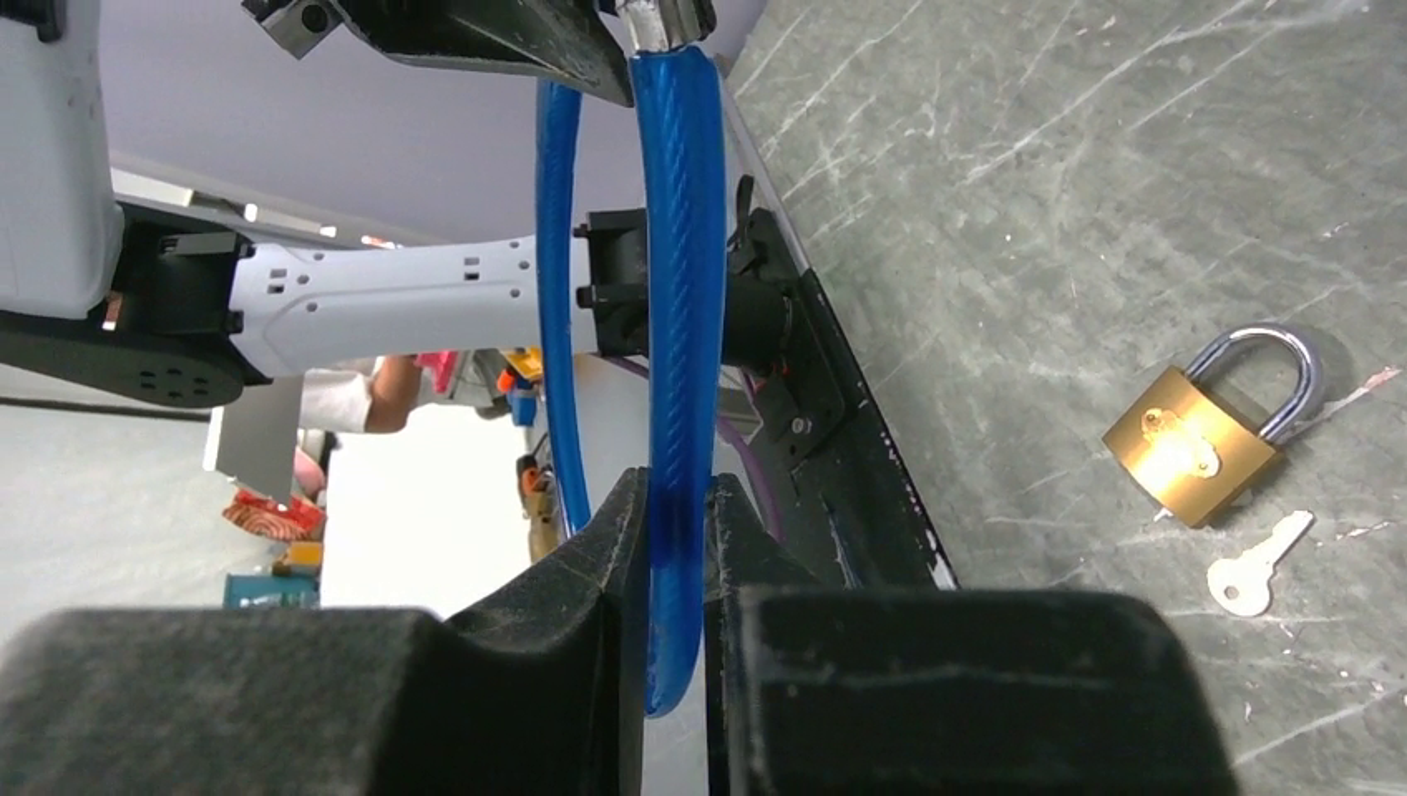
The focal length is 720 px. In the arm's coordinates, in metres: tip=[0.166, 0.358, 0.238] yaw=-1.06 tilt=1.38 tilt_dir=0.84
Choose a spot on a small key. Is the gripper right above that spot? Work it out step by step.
Small key: at (1238, 576)
Where the gripper would land: (1237, 548)
Error right in the picture ≈ -0.002 m
Error up in the picture ≈ -0.009 m
Picture right, in the arm's axes = (cos(yaw), sin(yaw)) = (cos(-1.06), sin(-1.06)) = (0.489, -0.872)
Picture up, in the arm's axes = (-sin(yaw), cos(yaw)) = (0.872, 0.489)
Move = error right × picture right + error up × picture up = -0.002 × (0.489, -0.872) + (-0.009) × (0.872, 0.489) = (-0.009, -0.003) m
New position = tip + move = (0.166, 0.358) + (-0.009, -0.003) = (0.157, 0.355) m
Distance to move = √((-0.009)² + (-0.003)²) = 0.009 m
Lined up (within 0.02 m)? 0.009 < 0.02, so yes
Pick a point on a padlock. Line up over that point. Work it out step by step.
Padlock: at (1193, 456)
Where the gripper would land: (1237, 548)
Error right in the picture ≈ 0.000 m
Error up in the picture ≈ 0.032 m
Picture right, in the arm's axes = (cos(yaw), sin(yaw)) = (cos(-1.06), sin(-1.06)) = (0.489, -0.872)
Picture up, in the arm's axes = (-sin(yaw), cos(yaw)) = (0.872, 0.489)
Move = error right × picture right + error up × picture up = 0.000 × (0.489, -0.872) + 0.032 × (0.872, 0.489) = (0.028, 0.016) m
New position = tip + move = (0.166, 0.358) + (0.028, 0.016) = (0.194, 0.374) m
Distance to move = √(0.028² + 0.016²) = 0.032 m
Lined up to begin with (within 0.02 m)? 0.032 ≥ 0.02, so no
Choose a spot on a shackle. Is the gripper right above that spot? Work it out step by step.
Shackle: at (1258, 332)
Where the gripper would land: (1237, 548)
Error right in the picture ≈ 0.028 m
Error up in the picture ≈ 0.072 m
Picture right, in the arm's axes = (cos(yaw), sin(yaw)) = (cos(-1.06), sin(-1.06)) = (0.489, -0.872)
Picture up, in the arm's axes = (-sin(yaw), cos(yaw)) = (0.872, 0.489)
Move = error right × picture right + error up × picture up = 0.028 × (0.489, -0.872) + 0.072 × (0.872, 0.489) = (0.076, 0.011) m
New position = tip + move = (0.166, 0.358) + (0.076, 0.011) = (0.242, 0.369) m
Distance to move = √(0.076² + 0.011²) = 0.077 m
Lined up (within 0.02 m)? 0.077 ≥ 0.02, so no
